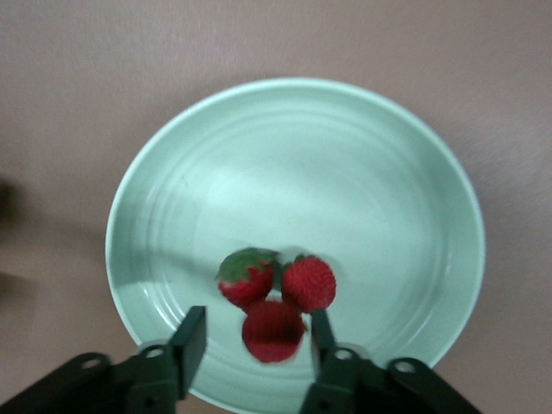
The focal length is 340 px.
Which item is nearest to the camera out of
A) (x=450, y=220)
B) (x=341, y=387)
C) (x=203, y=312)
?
(x=341, y=387)

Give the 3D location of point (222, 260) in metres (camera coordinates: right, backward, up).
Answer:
(-0.033, -0.198, -0.029)

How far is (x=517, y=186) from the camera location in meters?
0.186

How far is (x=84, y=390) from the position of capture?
0.098 m

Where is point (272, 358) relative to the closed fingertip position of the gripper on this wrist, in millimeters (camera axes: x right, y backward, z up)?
(8, 0, -10)

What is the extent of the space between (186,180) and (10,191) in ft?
0.355

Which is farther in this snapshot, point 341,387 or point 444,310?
point 444,310

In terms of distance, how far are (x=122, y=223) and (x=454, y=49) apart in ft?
0.626

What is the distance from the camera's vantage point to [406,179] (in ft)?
0.580

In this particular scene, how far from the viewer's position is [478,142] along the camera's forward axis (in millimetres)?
179

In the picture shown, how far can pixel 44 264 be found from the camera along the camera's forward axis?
208 millimetres

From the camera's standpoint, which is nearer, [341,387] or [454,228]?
[341,387]

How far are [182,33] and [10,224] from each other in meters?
0.153

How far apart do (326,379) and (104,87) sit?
174mm

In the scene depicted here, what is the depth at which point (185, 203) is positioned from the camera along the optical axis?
0.606 ft

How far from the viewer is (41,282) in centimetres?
21.2

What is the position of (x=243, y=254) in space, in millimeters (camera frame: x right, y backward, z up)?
(-20, -193, -25)

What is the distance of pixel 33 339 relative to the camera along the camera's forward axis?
0.739 ft

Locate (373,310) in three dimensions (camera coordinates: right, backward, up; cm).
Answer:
(5.9, -20.5, -6.2)

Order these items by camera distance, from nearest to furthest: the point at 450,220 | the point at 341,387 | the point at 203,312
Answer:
1. the point at 341,387
2. the point at 203,312
3. the point at 450,220

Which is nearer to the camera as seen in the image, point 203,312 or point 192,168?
point 203,312

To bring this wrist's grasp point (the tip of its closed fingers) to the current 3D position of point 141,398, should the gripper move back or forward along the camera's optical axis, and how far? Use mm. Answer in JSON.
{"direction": "back", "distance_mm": 77}

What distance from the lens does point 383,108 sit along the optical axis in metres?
0.156

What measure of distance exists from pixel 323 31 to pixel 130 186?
0.123m

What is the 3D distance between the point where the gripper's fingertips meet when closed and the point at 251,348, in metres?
0.007

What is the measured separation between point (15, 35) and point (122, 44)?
5.4 centimetres

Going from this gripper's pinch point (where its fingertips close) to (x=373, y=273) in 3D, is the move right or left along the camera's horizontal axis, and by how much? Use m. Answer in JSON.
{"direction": "right", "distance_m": 0.067}
